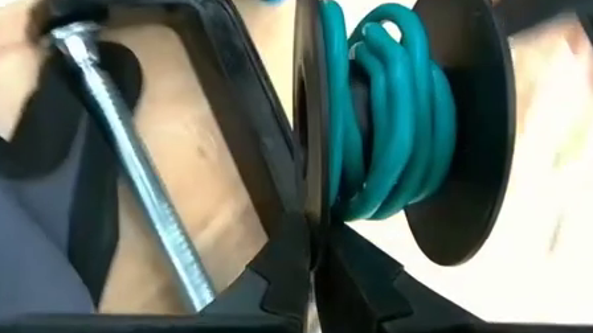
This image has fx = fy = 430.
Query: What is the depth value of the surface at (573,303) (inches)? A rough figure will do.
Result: 14 inches.
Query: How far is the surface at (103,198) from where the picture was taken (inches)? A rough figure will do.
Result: 5 inches or so.
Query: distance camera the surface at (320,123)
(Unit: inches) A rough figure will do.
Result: Depth: 4 inches.
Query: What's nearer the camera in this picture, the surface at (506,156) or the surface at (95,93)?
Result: That would be the surface at (506,156).
